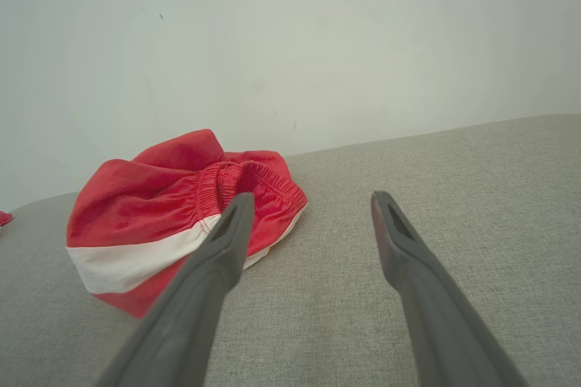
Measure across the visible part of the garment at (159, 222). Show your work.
True size: about 19.8 cm
Edges: (73, 262), (286, 164)
Size in pixels = sqrt((286 - 73)^2 + (262 - 164)^2) = 234 px
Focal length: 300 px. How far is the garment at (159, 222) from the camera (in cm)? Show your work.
Depth = focal length * true size / size in pixels = 300 * 19.8 / 234 = 25.4 cm
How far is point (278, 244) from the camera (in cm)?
26.6
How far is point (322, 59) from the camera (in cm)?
54.1
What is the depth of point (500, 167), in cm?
31.3
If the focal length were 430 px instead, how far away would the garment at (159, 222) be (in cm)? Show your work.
Depth = focal length * true size / size in pixels = 430 * 19.8 / 234 = 36.4 cm
